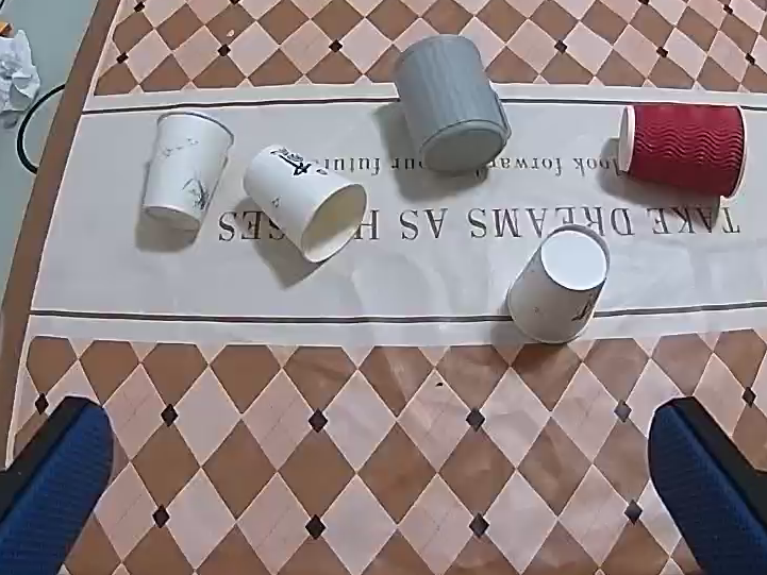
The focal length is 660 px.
In a Ken Burns effect going from the white paper cup at pixel (188,179) to the grey mug, does the view drift right or left?
Options: left | right
Answer: right
For someone behind the camera facing the same way, is the white paper cup at pixel (188,179) on their left-hand side?
Options: yes | no
Answer: yes
Because of the red ribbed cup at pixel (683,150), which side of the frame is the risky lane, right or left?
Options: right | left
Answer: right
If you cropped inward from the left edge of this photo, which would be cut off first, the red ribbed cup at pixel (683,150) or the grey mug?
Options: the red ribbed cup | the grey mug
Answer: the grey mug
